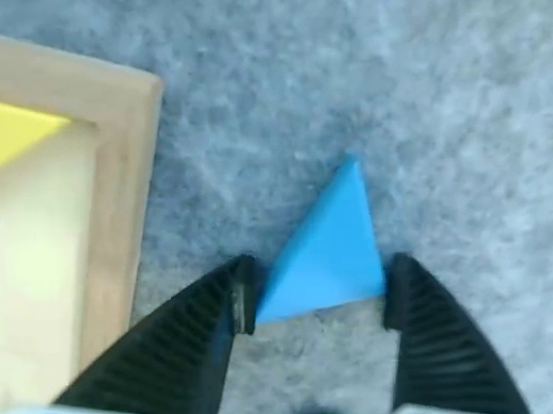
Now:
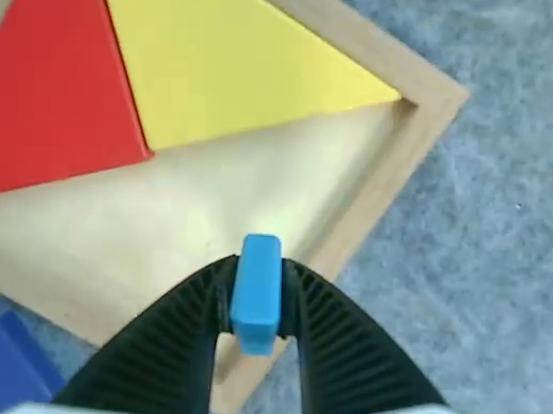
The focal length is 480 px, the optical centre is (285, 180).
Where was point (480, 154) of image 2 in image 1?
[235, 141]
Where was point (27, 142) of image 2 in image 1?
out of view
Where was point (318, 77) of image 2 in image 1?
out of view
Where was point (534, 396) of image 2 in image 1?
hidden
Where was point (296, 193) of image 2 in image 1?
[47, 251]
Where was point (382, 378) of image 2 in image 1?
on the gripper
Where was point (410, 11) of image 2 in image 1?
out of view
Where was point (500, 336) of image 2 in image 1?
[355, 324]
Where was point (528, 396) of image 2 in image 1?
hidden
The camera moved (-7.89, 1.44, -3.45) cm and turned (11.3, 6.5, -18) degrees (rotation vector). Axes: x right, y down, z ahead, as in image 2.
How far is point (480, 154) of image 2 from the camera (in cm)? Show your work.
Same point in image 1: (235, 141)
Lens distortion: small
Without the rotation = (235, 141) rotated by (-11.3, -6.5, 18) degrees = (180, 212)
Shift in x = 180 - 480 = -300 px
Pixels from centre = 180 - 285 = -105 px
Depth = (focal length × move right - pixels from centre × move ahead) / shift = (480 × (-7.89) - (-105) × (-3.45)) / (-300) = (-3787.2 - 362.25) / (-300) = -4149.45 / (-300) = 13.8 cm
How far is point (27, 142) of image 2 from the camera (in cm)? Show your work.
Same point in image 1: out of view, so can't triangulate
Depth by eye ≈ 12.9 cm
